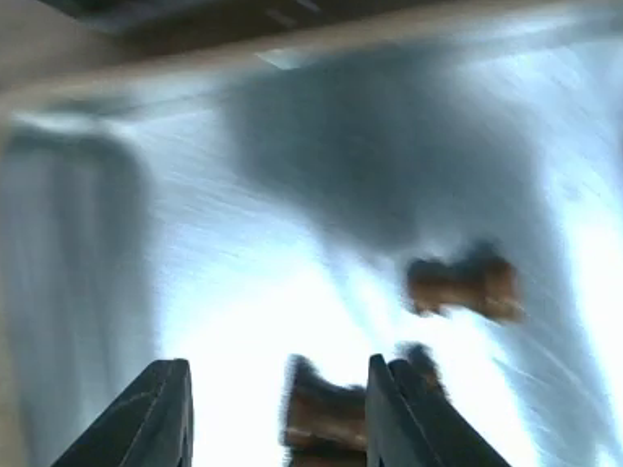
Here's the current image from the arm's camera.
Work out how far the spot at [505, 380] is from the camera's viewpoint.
178 millimeters
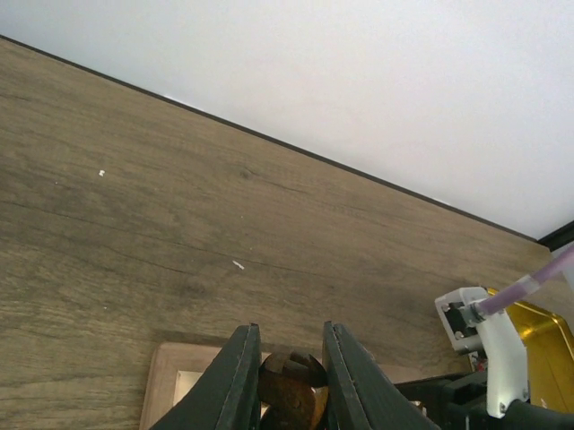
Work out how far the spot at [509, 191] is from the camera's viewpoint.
710 millimeters
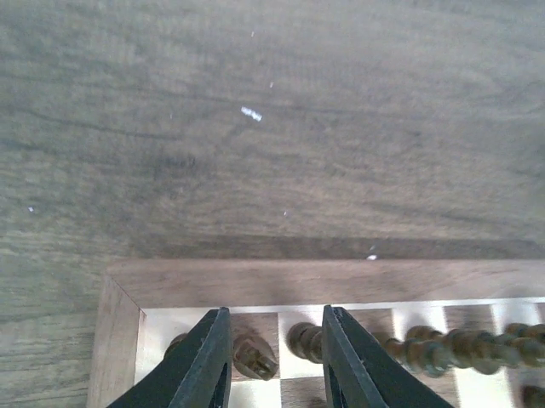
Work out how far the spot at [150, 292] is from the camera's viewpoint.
155 millimeters
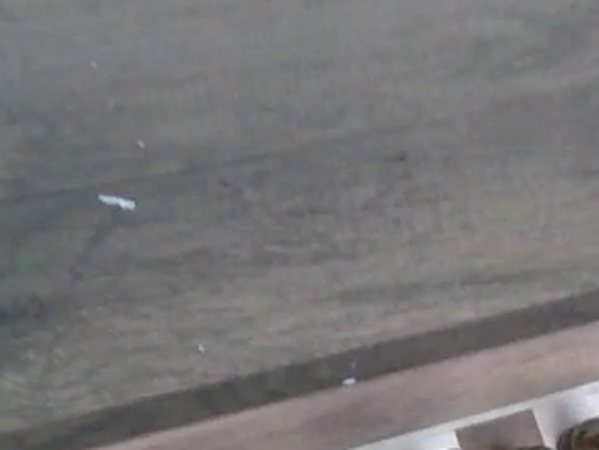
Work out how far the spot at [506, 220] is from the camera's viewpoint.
351 millimeters
